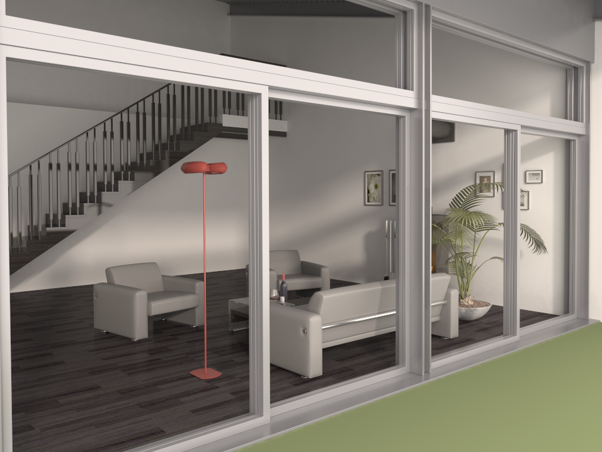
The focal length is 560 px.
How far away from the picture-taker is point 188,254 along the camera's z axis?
1085cm

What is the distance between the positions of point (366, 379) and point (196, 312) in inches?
103

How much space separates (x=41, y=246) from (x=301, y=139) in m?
4.99

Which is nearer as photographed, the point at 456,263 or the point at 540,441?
the point at 540,441

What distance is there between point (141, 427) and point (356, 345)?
2573mm

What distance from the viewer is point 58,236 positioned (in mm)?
8292

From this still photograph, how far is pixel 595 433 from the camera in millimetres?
3590

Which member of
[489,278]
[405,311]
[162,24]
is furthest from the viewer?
[162,24]

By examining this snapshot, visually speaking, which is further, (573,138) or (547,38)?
(573,138)

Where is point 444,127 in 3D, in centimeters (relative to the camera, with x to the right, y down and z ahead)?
(207, -143, 804)

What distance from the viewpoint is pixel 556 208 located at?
7.04m

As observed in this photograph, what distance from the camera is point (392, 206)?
9054 mm

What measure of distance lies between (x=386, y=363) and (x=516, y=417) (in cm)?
141

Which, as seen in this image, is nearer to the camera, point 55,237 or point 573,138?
point 573,138

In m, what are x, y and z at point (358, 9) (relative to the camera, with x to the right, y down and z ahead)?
(0.98, -3.69, 9.43)

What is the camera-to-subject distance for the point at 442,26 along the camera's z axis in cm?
496

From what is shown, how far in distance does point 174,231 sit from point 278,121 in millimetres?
2923

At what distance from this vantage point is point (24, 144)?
348 inches

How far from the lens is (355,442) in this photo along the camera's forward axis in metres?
3.46

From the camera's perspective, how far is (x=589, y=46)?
256 inches

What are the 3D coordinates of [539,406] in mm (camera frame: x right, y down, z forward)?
(1701, 1285, 4033)

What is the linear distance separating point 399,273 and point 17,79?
321 inches

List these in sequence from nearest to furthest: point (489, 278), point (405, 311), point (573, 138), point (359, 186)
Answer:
point (405, 311), point (573, 138), point (489, 278), point (359, 186)
